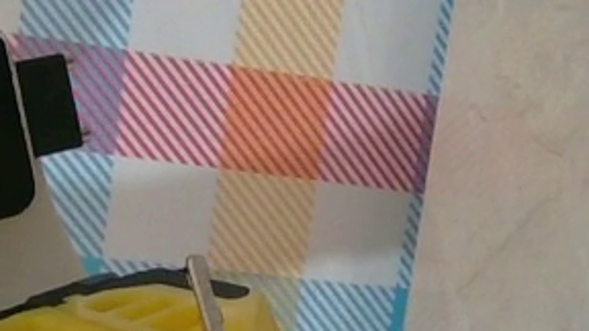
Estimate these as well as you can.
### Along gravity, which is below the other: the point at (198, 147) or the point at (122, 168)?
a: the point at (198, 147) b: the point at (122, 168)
a

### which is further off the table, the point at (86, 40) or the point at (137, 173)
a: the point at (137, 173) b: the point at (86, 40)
b

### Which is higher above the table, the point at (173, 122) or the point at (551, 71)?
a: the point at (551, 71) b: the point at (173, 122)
b

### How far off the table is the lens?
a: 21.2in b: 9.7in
b

